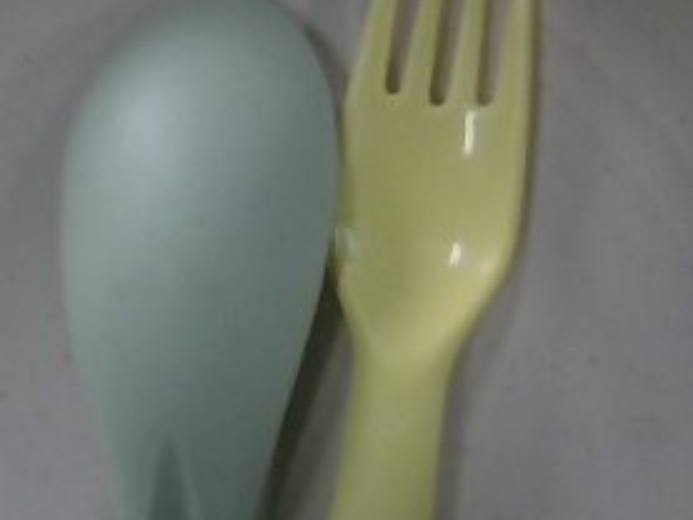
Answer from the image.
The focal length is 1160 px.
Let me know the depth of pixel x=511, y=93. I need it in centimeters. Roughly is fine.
16 cm

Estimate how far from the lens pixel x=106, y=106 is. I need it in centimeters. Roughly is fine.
16 cm

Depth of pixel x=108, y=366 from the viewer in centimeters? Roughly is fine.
16 cm

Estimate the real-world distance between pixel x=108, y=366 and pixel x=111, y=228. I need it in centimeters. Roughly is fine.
2 cm

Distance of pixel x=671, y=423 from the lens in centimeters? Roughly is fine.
17 cm

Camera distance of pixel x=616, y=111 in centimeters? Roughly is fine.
16 cm

